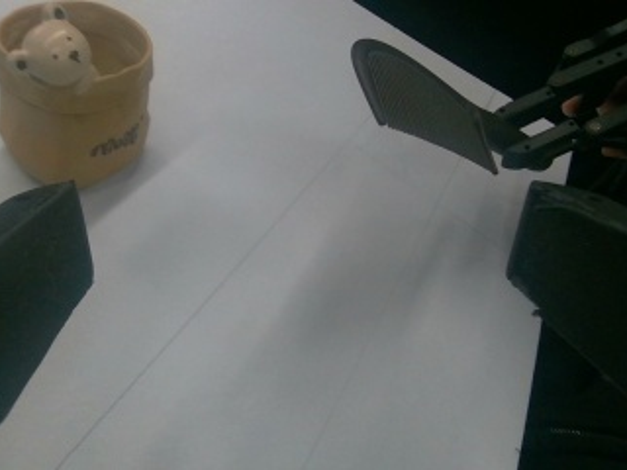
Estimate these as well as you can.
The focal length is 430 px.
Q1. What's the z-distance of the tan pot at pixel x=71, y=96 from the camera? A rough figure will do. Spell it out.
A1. Nineteen centimetres.

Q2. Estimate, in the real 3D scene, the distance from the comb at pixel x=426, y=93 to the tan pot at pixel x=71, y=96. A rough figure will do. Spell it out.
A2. Seventeen centimetres.

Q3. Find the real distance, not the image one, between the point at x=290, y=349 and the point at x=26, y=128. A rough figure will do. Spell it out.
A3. Nineteen centimetres.

